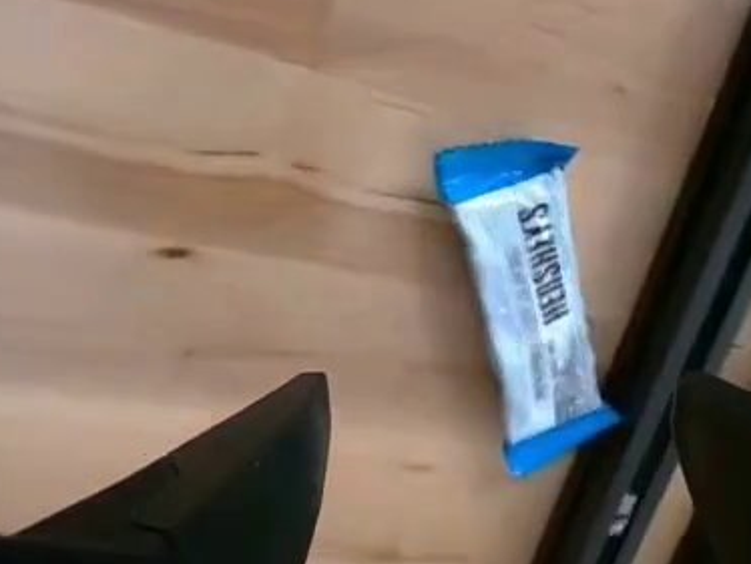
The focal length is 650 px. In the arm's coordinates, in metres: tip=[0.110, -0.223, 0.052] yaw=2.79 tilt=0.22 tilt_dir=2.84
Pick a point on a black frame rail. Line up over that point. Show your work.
Black frame rail: pixel (699, 269)
Spot straight below the gripper: (434, 273)
Gap right in the image ~ 0.071 m
Gap up in the image ~ -0.001 m
Image right, in the arm's axes = (cos(yaw), sin(yaw)) = (cos(2.79), sin(2.79)) = (-0.939, 0.344)
Image up, in the arm's axes = (-sin(yaw), cos(yaw)) = (-0.344, -0.939)
Move = gap right * image right + gap up * image up = 0.071 * (-0.939, 0.344) + (-0.001) * (-0.344, -0.939) = (-0.066, 0.025) m
Target = tip + move = (0.110, -0.223) + (-0.066, 0.025) = (0.044, -0.198) m
Distance to move = sqrt((-0.066)**2 + 0.025**2) = 0.071 m
Lined up before the move (within 0.02 m)? 0.071 >= 0.02, so no
